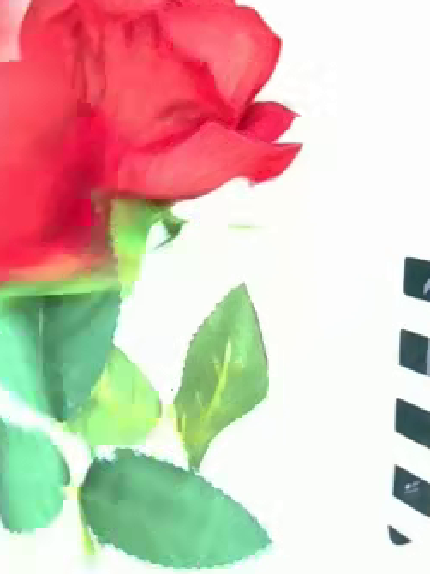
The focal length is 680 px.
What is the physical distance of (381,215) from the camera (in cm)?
23.7

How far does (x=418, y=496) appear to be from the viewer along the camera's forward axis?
241 mm

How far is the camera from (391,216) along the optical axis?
0.767 feet

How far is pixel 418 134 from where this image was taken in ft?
0.719

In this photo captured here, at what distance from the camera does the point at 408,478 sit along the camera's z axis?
24.4 cm

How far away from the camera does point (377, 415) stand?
25.1 centimetres

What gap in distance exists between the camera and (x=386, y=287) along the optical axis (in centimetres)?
24.0
